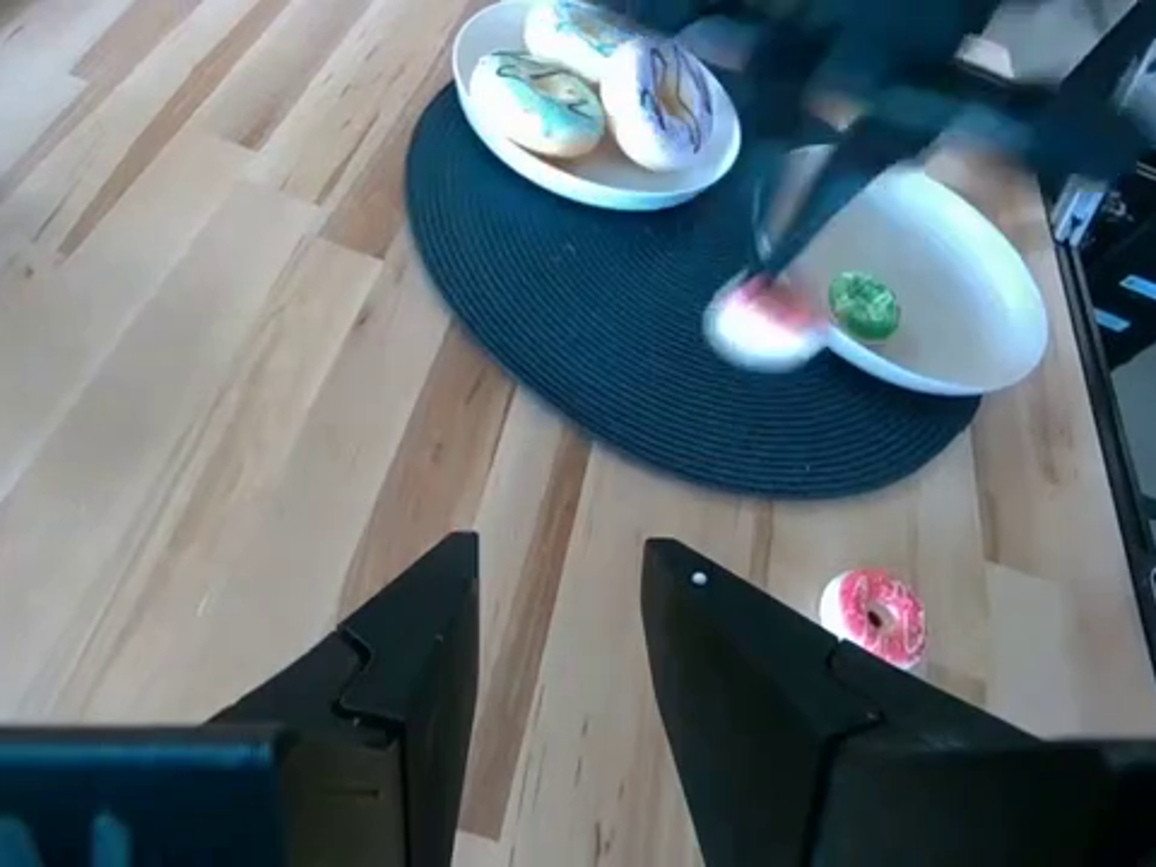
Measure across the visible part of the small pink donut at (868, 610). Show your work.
Actual size ≈ 5.0 cm
Edge pixels: (826, 585), (926, 637)
Size in the image = √((926 - 826)² + (637 - 585)²) = 113 px
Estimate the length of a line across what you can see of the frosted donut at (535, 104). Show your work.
Actual size ≈ 8.4 cm
Edge pixels: (476, 73), (601, 135)
Size in the image = √((601 - 476)² + (135 - 73)²) = 140 px
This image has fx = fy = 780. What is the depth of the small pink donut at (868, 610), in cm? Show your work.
Distance = focal length × actual size / size in the image = 780 × 5.0 / 113 = 34.5 cm
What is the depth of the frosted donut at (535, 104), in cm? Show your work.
Distance = focal length × actual size / size in the image = 780 × 8.4 / 140 = 46.8 cm
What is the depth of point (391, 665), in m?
0.068
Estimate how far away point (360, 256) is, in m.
0.417
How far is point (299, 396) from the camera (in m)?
0.363
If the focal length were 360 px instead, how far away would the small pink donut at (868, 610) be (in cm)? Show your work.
Distance = focal length × actual size / size in the image = 360 × 5.0 / 113 = 15.9 cm
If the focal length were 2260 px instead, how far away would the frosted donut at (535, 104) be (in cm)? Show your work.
Distance = focal length × actual size / size in the image = 2260 × 8.4 / 140 = 135.6 cm
